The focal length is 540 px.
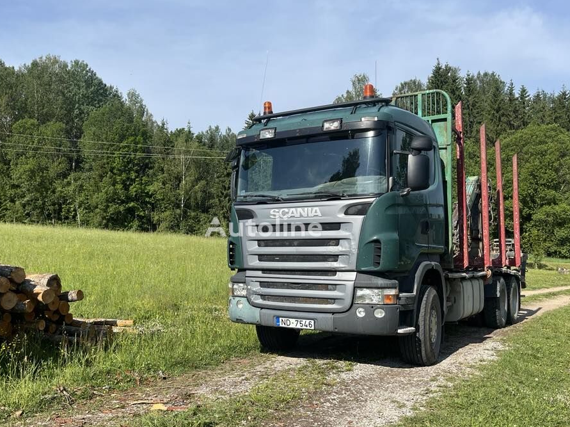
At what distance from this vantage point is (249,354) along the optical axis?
7.79 m

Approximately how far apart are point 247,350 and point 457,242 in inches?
153

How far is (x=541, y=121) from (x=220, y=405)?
6408cm

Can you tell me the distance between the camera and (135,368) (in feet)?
21.2

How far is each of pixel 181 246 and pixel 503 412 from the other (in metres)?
24.8

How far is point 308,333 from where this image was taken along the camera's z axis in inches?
377

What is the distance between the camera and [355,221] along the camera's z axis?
20.8ft

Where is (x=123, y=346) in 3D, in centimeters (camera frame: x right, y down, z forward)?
(-221, 181, 722)

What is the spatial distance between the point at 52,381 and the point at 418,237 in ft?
15.3

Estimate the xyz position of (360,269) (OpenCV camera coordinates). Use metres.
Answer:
(0.88, 0.65, 6.33)

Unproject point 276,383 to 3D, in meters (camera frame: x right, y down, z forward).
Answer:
(-0.10, 1.94, 6.06)

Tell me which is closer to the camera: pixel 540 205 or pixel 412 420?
pixel 412 420

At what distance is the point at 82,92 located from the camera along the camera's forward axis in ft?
245

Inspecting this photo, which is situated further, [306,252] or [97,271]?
[97,271]

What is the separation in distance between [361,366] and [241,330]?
2.52 metres

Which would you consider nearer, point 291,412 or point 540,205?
point 291,412

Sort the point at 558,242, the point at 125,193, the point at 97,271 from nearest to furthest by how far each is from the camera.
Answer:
the point at 97,271 < the point at 558,242 < the point at 125,193

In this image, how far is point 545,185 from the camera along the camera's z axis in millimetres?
46812

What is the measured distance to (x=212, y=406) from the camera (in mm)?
5074

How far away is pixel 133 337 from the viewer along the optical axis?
7.74 m

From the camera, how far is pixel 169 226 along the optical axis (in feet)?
184

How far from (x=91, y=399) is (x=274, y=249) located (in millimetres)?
2755

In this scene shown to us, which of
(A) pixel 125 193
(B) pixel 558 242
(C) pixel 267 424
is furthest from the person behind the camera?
(A) pixel 125 193
